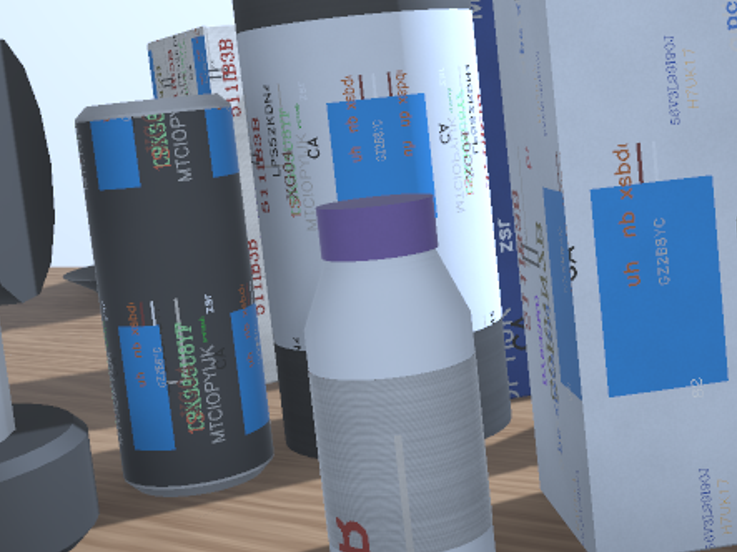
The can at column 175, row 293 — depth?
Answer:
About 40.6 centimetres.
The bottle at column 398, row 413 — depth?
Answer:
About 29.5 centimetres.
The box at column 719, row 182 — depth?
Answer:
About 30.7 centimetres.
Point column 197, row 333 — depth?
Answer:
About 40.9 centimetres.
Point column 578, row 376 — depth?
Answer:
About 31.2 centimetres.
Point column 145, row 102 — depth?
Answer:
About 40.0 centimetres.
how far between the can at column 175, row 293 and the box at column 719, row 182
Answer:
About 18.5 centimetres.
